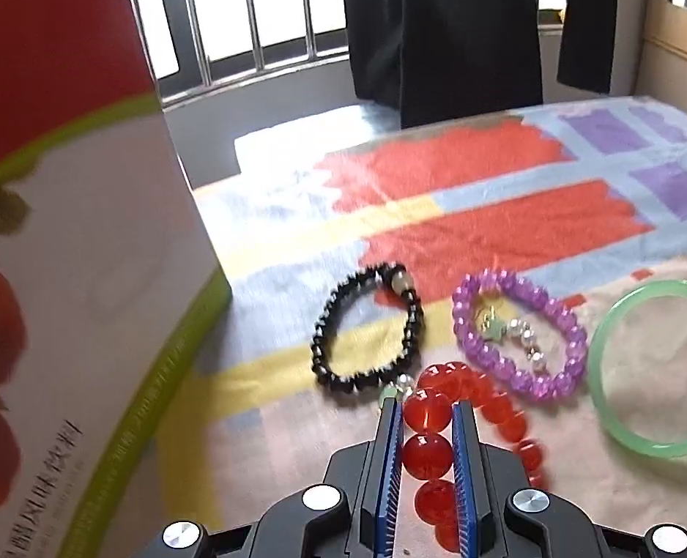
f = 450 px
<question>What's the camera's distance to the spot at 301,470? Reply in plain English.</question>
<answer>Estimated at 17.1 cm.</answer>
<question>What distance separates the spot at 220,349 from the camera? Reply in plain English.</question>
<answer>The depth is 22.2 cm.</answer>
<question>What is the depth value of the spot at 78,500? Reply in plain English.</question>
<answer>It's about 14.6 cm away.</answer>
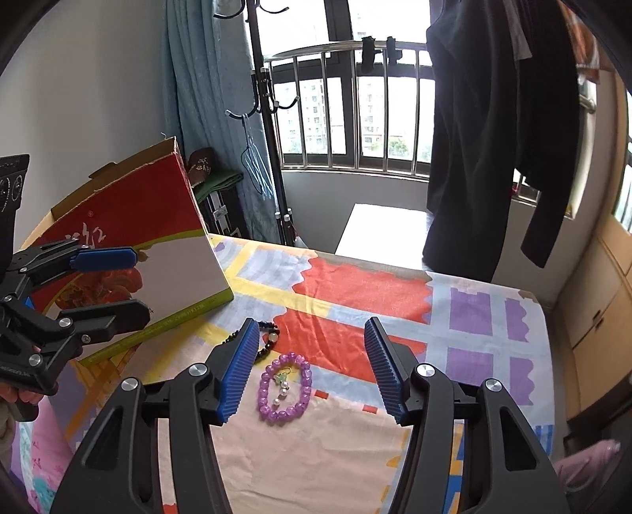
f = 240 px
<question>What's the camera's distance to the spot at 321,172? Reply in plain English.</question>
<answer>Estimated at 104.4 cm.</answer>
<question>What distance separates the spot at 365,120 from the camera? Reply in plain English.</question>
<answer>The depth is 88.2 cm.</answer>
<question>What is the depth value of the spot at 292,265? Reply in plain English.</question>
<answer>It's about 36.6 cm away.</answer>
